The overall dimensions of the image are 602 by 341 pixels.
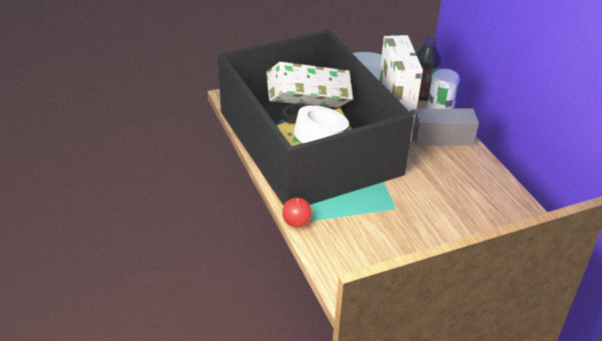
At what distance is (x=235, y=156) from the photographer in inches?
125.38

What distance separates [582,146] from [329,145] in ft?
1.940

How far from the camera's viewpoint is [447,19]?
2.121 meters

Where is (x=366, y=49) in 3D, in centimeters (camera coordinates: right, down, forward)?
(33.3, -61.5, 386.1)

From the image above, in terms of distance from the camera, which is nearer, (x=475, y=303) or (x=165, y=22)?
(x=475, y=303)

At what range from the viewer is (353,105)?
6.154 feet

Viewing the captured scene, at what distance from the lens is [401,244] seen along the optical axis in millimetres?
1591

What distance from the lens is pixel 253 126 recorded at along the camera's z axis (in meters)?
1.713

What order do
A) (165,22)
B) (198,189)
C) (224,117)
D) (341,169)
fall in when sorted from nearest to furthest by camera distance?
(341,169) → (224,117) → (198,189) → (165,22)

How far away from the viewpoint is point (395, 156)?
1.703 m

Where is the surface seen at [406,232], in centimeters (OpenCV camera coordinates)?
(22.4, 13.2, 161.7)

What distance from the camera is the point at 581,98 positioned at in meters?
1.683

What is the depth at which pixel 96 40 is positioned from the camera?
385.7 centimetres

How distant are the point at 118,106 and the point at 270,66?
171.5cm

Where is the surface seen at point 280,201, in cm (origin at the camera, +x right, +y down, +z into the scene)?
(-4.6, 6.8, 168.0)

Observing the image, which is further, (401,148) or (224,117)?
(224,117)

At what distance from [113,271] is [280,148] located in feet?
4.353

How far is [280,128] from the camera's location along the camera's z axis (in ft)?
5.733

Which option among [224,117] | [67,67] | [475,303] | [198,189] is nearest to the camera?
[475,303]

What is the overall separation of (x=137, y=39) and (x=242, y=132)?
226.1cm

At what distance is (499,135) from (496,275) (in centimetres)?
62.0

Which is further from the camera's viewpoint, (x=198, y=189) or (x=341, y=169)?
(x=198, y=189)

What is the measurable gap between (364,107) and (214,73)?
1.943 meters
